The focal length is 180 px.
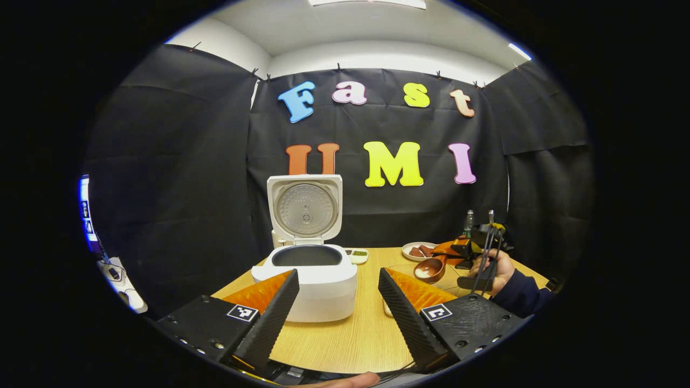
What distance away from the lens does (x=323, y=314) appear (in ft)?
0.905

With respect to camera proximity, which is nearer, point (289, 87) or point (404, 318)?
point (404, 318)

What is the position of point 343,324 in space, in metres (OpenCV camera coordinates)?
(-0.002, 0.327, 0.286)

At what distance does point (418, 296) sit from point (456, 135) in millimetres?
1103

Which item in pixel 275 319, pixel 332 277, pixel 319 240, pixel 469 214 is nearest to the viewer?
pixel 275 319

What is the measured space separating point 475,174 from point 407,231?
1.937 ft

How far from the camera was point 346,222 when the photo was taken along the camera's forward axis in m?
0.931

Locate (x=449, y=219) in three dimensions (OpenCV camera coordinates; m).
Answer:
(0.622, 0.153, 0.879)

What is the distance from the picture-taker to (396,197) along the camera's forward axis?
0.914 metres

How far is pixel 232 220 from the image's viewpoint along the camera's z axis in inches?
31.40

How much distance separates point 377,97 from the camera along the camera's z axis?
891 millimetres

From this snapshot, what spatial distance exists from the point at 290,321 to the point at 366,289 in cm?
25.1

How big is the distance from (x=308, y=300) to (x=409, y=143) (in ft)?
3.178

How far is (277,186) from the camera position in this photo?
469mm

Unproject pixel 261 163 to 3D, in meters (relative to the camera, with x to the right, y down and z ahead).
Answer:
(-0.489, -0.228, 0.920)

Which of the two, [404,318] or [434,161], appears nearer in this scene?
[404,318]

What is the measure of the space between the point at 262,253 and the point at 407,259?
2.790 feet

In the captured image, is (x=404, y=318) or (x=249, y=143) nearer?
(x=404, y=318)

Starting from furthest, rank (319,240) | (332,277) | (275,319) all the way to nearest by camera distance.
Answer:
(319,240) → (332,277) → (275,319)

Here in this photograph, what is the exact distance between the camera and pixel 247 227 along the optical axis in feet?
2.907

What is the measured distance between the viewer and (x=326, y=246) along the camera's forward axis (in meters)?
0.503

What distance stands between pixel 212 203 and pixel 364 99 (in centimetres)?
108.5

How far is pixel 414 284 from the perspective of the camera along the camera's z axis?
10.6 centimetres
